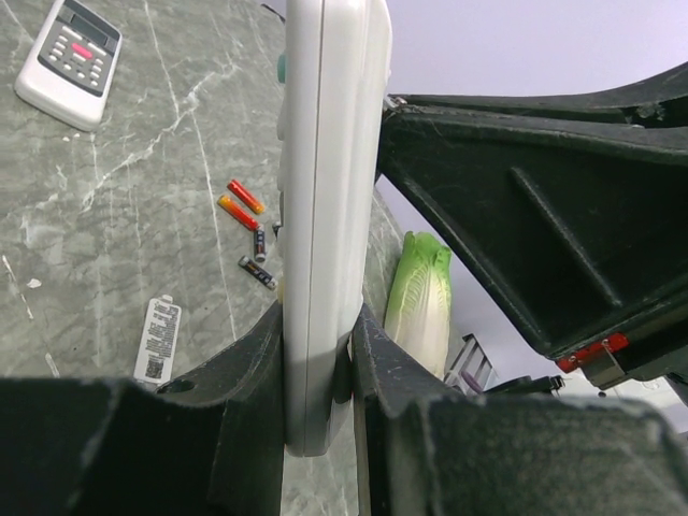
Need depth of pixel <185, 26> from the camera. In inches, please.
20

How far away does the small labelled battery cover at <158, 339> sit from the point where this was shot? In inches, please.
11

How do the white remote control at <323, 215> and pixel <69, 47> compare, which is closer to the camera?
white remote control at <323, 215>

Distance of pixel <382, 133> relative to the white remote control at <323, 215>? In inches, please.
1

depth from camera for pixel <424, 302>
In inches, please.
20

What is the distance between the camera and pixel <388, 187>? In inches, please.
31

